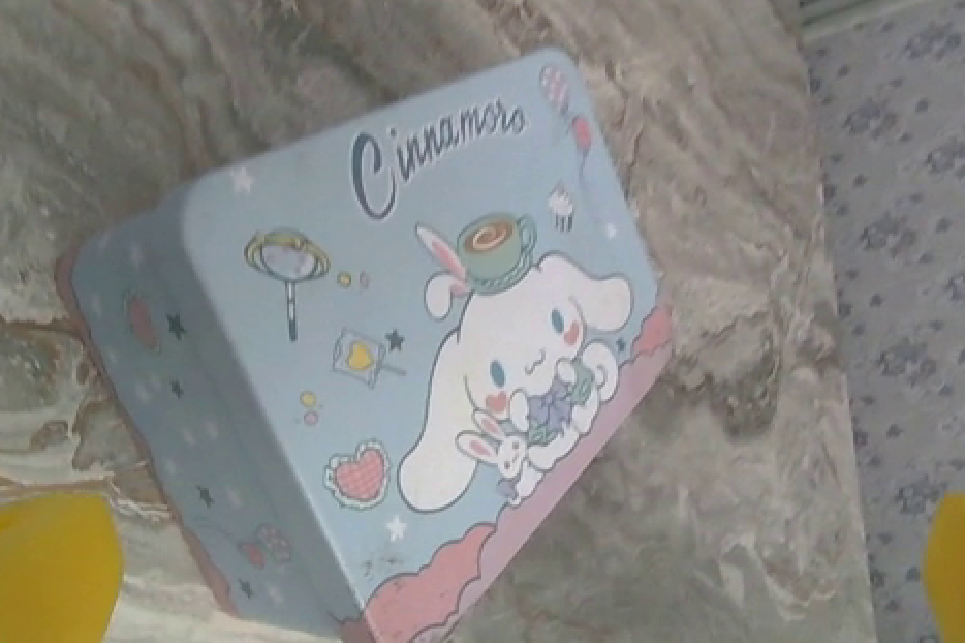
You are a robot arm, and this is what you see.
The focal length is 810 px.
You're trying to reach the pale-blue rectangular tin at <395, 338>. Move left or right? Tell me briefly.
Left, I think.
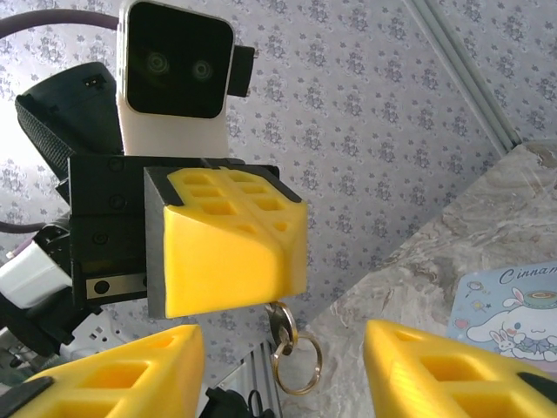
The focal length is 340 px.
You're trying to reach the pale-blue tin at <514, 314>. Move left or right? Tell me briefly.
Right, I think.
